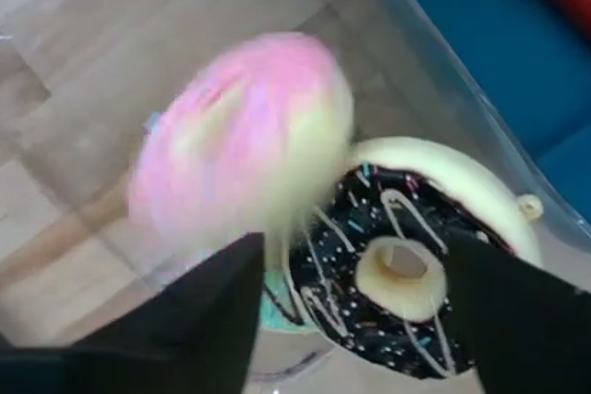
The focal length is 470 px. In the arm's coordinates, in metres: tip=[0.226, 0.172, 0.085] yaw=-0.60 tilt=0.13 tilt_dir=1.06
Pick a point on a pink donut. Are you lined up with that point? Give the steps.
Pink donut: at (241, 141)
Spot straight below the gripper: (351, 211)
Offset right in the image ≈ -0.030 m
Offset up in the image ≈ 0.023 m
Image right, in the arm's axes = (cos(yaw), sin(yaw)) = (cos(-0.60), sin(-0.60)) = (0.825, -0.565)
Image up, in the arm's axes = (-sin(yaw), cos(yaw)) = (0.565, 0.825)
Move = offset right × image right + offset up × image up = -0.030 × (0.825, -0.565) + 0.023 × (0.565, 0.825) = (-0.012, 0.036) m
New position = tip + move = (0.226, 0.172) + (-0.012, 0.036) = (0.214, 0.208) m
Distance to move = √((-0.012)² + 0.036²) = 0.038 m
Lined up (within 0.02 m)? 0.038 ≥ 0.02, so no
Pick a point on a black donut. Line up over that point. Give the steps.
Black donut: at (391, 280)
Spot straight below the gripper: (351, 211)
Offset right in the image ≈ 0.014 m
Offset up in the image ≈ -0.026 m
Image right, in the arm's axes = (cos(yaw), sin(yaw)) = (cos(-0.60), sin(-0.60)) = (0.825, -0.565)
Image up, in the arm's axes = (-sin(yaw), cos(yaw)) = (0.565, 0.825)
Move = offset right × image right + offset up × image up = 0.014 × (0.825, -0.565) + (-0.026) × (0.565, 0.825) = (-0.003, -0.029) m
New position = tip + move = (0.226, 0.172) + (-0.003, -0.029) = (0.223, 0.143) m
Distance to move = √((-0.003)² + (-0.029)²) = 0.029 m
Lined up to begin with (within 0.02 m)? 0.029 ≥ 0.02, so no
